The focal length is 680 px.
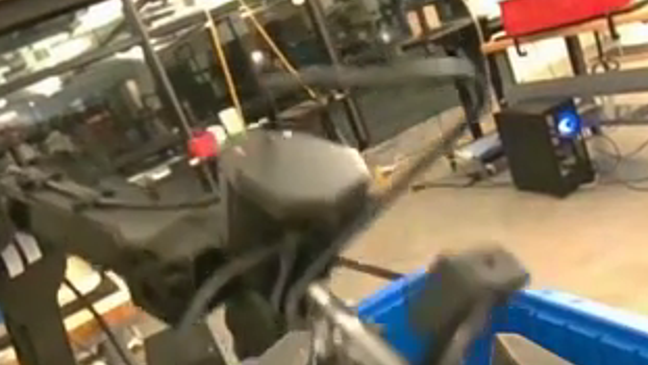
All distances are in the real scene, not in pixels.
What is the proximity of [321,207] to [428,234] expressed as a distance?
3.96 metres

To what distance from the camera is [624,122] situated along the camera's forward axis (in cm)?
375.0

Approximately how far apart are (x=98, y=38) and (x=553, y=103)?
9.888ft

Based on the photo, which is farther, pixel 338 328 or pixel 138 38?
pixel 138 38

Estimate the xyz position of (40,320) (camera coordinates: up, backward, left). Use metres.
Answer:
(-0.119, -0.587, 0.244)

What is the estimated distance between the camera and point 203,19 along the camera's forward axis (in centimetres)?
497.5

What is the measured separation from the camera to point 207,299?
1.199 feet

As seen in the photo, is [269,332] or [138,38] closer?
[269,332]

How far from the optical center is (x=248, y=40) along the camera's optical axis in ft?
16.69

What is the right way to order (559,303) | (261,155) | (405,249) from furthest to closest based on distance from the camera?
(405,249) → (559,303) → (261,155)

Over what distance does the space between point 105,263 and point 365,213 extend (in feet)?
0.66

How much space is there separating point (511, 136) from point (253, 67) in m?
2.02

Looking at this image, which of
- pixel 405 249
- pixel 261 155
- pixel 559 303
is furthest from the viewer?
pixel 405 249

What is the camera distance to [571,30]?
360.8cm

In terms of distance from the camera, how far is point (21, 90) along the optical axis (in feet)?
15.15

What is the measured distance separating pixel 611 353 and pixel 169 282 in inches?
10.70

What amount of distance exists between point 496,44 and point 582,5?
2.243 feet

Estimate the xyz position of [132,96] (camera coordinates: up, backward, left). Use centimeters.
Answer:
(58.4, -485.1, 132.6)

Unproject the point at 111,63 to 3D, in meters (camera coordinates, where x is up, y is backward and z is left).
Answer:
(0.803, -4.801, 1.449)

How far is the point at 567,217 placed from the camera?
3.58 m

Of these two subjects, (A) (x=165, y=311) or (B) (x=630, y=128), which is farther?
(B) (x=630, y=128)

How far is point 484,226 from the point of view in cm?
396.2

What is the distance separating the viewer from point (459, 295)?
0.29m
